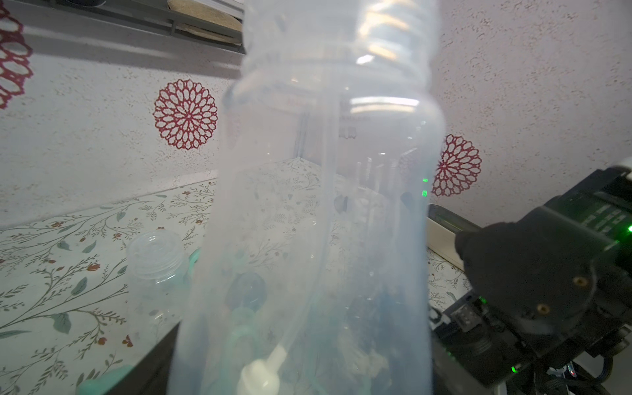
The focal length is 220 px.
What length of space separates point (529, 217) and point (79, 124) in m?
0.667

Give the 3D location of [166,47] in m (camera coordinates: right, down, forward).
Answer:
(-0.298, -0.307, 0.491)

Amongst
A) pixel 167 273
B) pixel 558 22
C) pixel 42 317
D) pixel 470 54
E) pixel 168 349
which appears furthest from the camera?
pixel 470 54

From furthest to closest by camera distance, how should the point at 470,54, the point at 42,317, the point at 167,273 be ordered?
1. the point at 470,54
2. the point at 42,317
3. the point at 167,273

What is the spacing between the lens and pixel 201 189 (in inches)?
23.53

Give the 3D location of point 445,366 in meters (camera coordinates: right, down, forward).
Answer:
(0.042, 0.047, 0.064)

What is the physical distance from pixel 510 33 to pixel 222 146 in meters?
0.675

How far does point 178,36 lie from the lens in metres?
0.433

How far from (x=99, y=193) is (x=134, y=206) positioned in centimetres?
8.6

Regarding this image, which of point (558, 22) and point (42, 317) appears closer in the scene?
point (42, 317)

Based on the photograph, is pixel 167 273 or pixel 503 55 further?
pixel 503 55

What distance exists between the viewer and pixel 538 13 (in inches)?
17.71

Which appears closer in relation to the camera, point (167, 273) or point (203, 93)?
point (167, 273)

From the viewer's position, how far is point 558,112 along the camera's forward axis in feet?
1.550

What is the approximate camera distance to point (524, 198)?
54.6 centimetres

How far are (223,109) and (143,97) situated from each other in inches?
6.90

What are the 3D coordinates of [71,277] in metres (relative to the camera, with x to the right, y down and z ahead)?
(-0.343, 0.117, 0.331)

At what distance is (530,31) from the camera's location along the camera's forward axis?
0.463m

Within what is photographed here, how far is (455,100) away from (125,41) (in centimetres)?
77.1

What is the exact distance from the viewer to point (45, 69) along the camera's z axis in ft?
1.231

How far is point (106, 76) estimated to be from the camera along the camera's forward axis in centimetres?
43.6

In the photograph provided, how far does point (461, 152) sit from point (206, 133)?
0.715m

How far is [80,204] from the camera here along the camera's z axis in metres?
0.473
